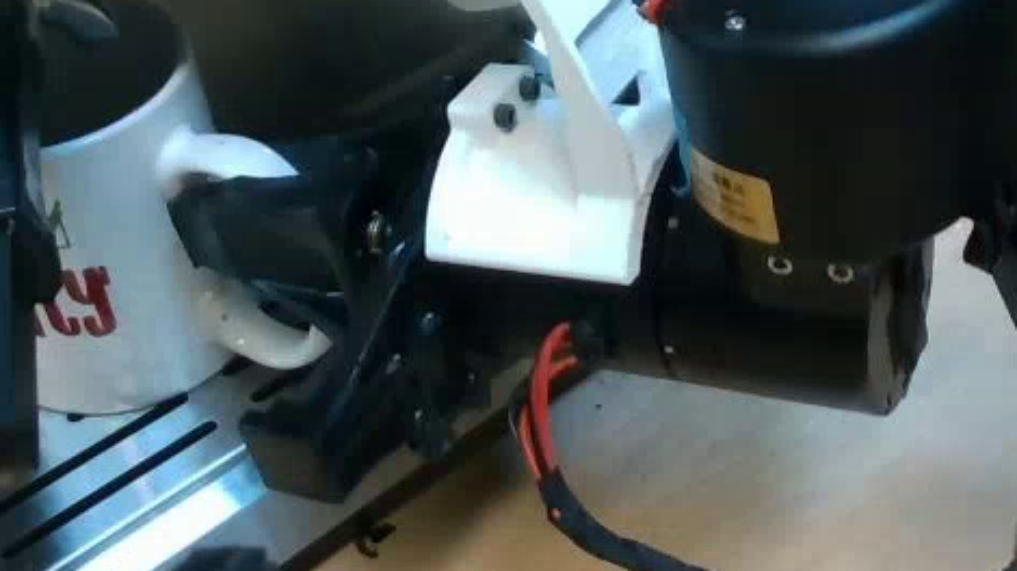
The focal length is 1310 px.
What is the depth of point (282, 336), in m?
0.378
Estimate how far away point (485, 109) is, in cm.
28.3
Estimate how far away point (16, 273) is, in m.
0.227
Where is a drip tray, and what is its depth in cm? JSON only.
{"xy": [133, 489], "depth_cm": 36.4}
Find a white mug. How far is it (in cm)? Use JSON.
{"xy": [141, 323], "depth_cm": 36.1}
